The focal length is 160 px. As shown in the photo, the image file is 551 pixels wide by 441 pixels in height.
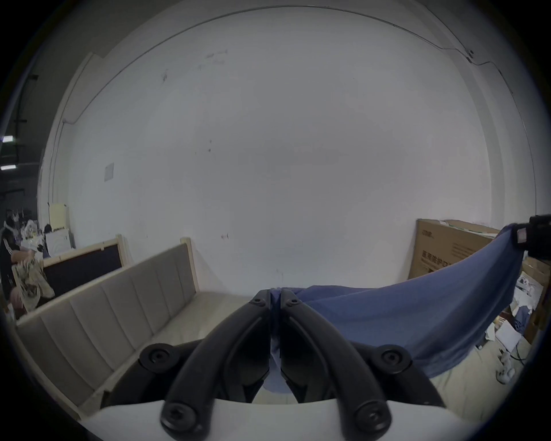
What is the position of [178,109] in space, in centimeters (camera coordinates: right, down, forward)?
(-72.0, -82.6, 88.1)

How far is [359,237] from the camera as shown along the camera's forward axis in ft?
2.898

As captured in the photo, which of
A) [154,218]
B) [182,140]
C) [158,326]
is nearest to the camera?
[158,326]

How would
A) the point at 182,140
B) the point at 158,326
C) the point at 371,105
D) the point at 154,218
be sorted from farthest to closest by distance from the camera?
the point at 154,218 > the point at 182,140 > the point at 371,105 > the point at 158,326

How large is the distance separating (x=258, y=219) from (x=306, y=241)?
0.990 feet

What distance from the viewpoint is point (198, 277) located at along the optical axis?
3.377 ft

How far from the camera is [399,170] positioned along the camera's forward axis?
79.0cm

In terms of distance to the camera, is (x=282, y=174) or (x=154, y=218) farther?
(x=154, y=218)

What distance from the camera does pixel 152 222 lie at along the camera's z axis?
1.016 metres

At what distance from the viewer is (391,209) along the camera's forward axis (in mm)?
836

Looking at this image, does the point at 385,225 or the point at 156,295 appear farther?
the point at 385,225

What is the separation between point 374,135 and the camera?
77.8 cm

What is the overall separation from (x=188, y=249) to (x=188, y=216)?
0.217 meters

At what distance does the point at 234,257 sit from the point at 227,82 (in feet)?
3.895

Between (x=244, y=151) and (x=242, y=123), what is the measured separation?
7.51 inches

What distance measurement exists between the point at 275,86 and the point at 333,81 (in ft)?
1.235

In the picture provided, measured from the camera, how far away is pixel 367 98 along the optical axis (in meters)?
0.739

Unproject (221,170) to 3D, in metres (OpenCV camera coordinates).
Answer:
(-0.324, -0.304, 0.912)

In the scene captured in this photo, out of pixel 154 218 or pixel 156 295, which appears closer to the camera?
pixel 156 295

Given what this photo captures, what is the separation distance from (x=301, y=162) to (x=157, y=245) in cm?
118.8

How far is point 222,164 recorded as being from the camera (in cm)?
90.7

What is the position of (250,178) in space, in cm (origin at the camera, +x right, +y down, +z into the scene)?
(-14.3, -24.6, 90.2)

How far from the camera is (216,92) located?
0.840 m
